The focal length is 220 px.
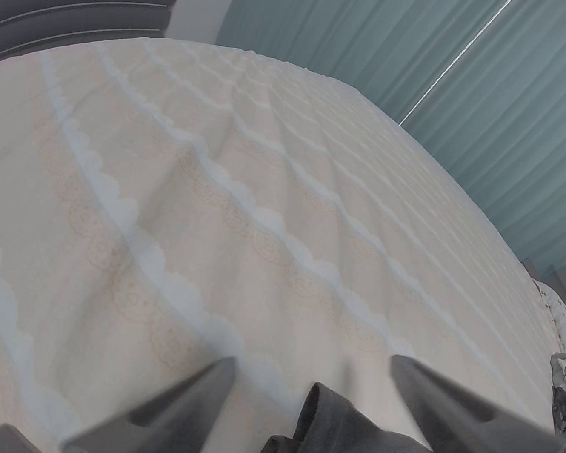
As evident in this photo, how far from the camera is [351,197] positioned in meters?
0.23

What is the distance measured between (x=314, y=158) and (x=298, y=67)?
626mm

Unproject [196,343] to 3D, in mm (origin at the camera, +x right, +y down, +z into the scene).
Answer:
(-40, 52, 89)

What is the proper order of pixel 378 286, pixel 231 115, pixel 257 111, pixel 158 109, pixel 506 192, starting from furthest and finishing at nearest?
pixel 506 192 > pixel 257 111 > pixel 231 115 > pixel 158 109 > pixel 378 286

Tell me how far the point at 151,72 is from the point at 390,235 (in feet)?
1.13

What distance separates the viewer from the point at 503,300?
0.30m

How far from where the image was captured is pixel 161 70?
9.36 inches

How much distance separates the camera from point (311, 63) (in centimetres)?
132.0

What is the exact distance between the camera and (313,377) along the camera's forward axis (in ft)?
0.32

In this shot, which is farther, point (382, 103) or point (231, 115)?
point (382, 103)

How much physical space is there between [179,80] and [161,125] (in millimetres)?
119

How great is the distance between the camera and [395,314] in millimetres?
151

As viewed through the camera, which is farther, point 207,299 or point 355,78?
point 355,78

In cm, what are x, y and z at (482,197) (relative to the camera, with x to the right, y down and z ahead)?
(124.6, -22.1, 106.5)

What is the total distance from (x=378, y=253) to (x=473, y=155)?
140.3cm

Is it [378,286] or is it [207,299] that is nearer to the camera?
[207,299]

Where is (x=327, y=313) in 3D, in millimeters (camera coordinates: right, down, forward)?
(27, 54, 127)

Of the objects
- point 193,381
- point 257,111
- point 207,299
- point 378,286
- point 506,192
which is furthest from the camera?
point 506,192

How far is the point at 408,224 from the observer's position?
261mm

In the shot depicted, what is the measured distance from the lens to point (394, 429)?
90mm

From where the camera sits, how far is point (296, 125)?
28.8cm

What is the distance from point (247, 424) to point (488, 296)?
41.8 cm

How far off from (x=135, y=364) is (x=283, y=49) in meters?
1.85
